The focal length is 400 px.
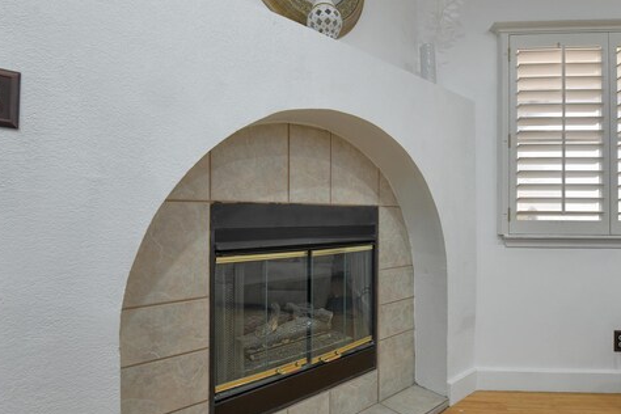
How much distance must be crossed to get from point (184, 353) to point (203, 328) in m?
0.08

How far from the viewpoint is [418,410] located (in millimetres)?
1568

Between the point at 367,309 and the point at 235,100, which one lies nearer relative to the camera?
the point at 235,100

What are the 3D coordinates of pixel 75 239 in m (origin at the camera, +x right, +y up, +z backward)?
(-0.43, -0.06, -0.73)

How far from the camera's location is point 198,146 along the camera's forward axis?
91cm

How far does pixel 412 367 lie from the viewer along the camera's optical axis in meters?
1.78

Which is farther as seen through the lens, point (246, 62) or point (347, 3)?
point (347, 3)

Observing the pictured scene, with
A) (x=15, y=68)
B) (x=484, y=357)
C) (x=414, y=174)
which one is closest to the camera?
(x=15, y=68)

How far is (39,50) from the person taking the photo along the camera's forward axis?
2.30 feet

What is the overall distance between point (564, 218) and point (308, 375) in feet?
4.65

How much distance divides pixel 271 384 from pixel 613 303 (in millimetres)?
1684

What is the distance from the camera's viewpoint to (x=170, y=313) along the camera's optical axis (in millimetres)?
1014

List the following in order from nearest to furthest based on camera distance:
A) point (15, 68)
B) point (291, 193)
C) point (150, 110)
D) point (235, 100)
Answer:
1. point (15, 68)
2. point (150, 110)
3. point (235, 100)
4. point (291, 193)

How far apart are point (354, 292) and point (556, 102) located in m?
1.32

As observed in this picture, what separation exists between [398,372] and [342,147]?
3.30ft

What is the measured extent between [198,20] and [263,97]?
23 centimetres

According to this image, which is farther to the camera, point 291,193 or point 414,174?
point 414,174

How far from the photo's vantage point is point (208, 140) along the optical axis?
0.93 m

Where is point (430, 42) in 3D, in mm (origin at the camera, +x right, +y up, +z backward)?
(590, 804, -1957)

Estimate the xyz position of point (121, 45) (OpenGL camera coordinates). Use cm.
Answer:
(-37, 31, -79)

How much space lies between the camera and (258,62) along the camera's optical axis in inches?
40.6

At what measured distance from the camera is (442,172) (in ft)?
5.55

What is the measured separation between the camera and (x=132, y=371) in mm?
943
